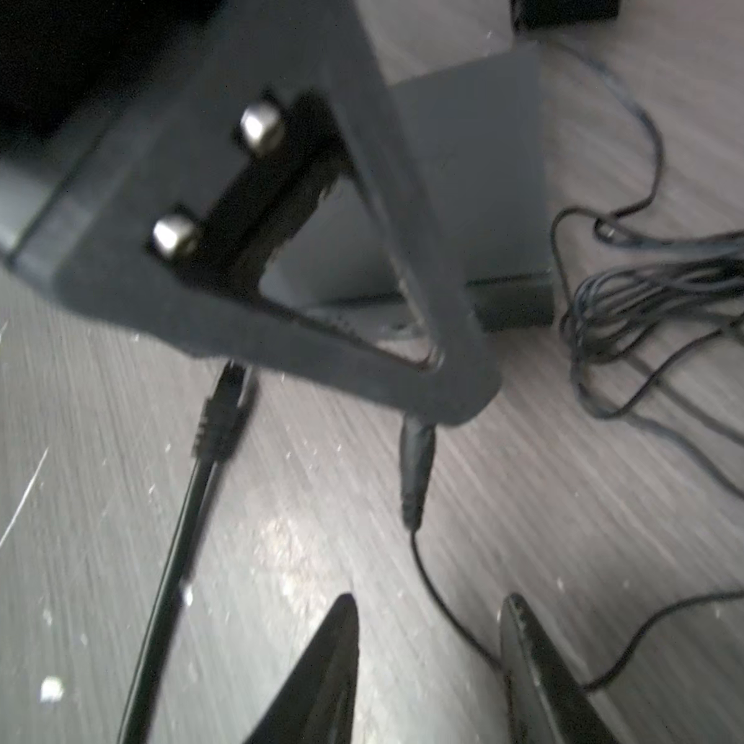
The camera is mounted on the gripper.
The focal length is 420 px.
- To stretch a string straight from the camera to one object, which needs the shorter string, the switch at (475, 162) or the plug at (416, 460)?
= the plug
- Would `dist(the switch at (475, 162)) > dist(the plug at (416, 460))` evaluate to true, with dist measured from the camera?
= yes
